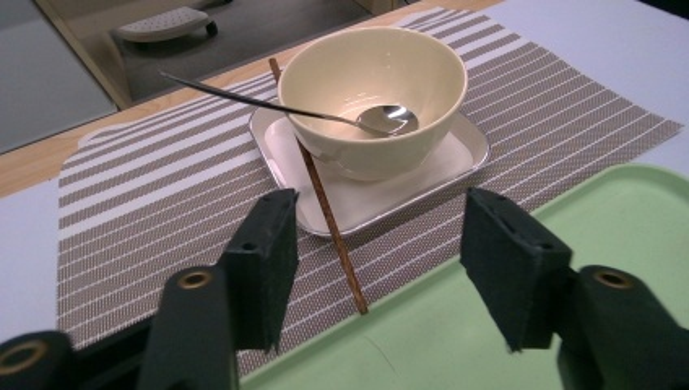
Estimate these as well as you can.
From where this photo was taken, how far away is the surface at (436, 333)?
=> The surface at (436, 333) sits about 18.9cm away.
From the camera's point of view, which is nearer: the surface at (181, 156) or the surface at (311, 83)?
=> The surface at (311, 83) is nearer.
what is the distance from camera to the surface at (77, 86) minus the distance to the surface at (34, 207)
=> Approximately 85.9cm.
